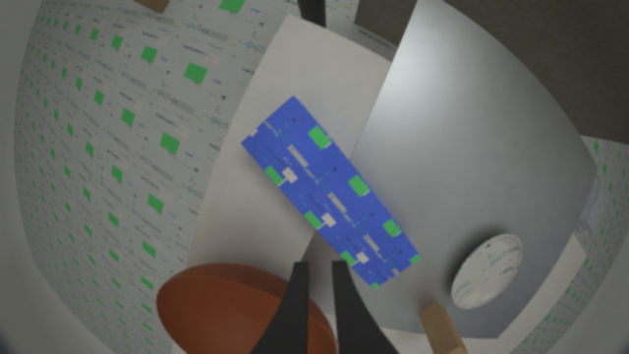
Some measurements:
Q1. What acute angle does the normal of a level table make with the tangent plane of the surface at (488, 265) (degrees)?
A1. 90 degrees

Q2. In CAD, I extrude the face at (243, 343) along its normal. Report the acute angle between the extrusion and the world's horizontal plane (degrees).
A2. 44 degrees

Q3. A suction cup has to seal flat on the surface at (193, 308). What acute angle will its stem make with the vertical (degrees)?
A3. 50 degrees

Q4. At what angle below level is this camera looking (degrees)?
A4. 76 degrees

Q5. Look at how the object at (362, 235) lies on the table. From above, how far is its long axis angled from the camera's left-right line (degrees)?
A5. 50 degrees

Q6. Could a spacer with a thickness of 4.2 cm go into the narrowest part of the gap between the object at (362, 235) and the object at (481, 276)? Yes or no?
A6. yes

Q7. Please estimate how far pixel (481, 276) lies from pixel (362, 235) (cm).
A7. 23.9 cm

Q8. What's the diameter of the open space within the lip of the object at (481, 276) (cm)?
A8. 13.4 cm

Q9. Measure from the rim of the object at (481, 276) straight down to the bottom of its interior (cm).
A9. 1.2 cm

